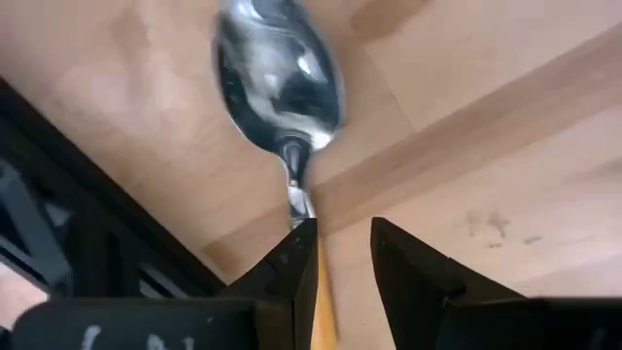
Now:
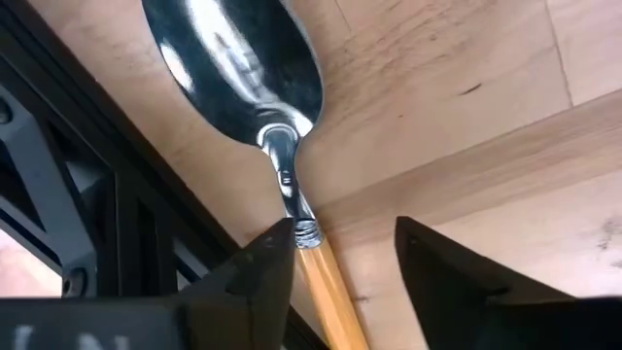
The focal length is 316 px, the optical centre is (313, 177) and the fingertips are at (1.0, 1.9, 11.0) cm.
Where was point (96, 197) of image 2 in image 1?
[69, 230]
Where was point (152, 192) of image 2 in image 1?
[120, 220]
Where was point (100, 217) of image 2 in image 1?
[74, 246]
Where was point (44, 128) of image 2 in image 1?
[27, 182]
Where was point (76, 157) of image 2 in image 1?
[52, 198]
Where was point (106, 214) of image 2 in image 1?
[79, 244]
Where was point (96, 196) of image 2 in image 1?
[69, 230]
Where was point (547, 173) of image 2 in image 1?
[408, 183]
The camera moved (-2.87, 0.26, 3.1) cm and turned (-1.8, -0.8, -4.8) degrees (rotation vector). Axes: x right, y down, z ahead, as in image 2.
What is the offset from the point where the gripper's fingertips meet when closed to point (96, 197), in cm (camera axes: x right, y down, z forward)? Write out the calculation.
In image 1: (69, 230)
Lens distortion: small, but the parallax is too slight for a reliable depth
Depth ≈ 9.9 cm
Right of the camera = (x − centre x) × depth / focal length = (96 − 313) × 9.9 / 316 = -6.8 cm
Down from the camera = (y − centre y) × depth / focal length = (197 − 177) × 9.9 / 316 = 0.6 cm
From the fingertips = (right, down, depth) − fingertips = (-6.8, 0.6, 9.9) − (1.0, 1.9, 11.0) = (-7.8, -1.3, -1.1) cm
Between the fingers? no
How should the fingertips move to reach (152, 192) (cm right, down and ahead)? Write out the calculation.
In image 1: (120, 220)
Lens distortion: small
Corrected for the turn = (120, 220) rotated by (1.8, 0.8, 4.8) degrees = (124, 194)
Shift in x = 124 − 152 = -28 px
Pixels from centre = 124 − 313 = -189 px
Depth = (focal length × move right − pixels from centre × move ahead) / shift = (316 × (-2.87) − (-189) × 3.1) / (-28) = (-906.92 − (-585.9)) / (-28) = -321.02 / (-28) = 11.5 cm
Right of the camera = (x − centre x) × depth / focal length = (152 − 313) × 11.5 / 316 = -5.9 cm
Down from the camera = (y − centre y) × depth / focal length = (192 − 177) × 11.5 / 316 = 0.5 cm
From the fingertips = (right, down, depth) − fingertips = (-5.9, 0.5, 11.5) − (1.0, 1.9, 11.0) = (-6.9, -1.4, 0.5) cm
Between the fingers? no
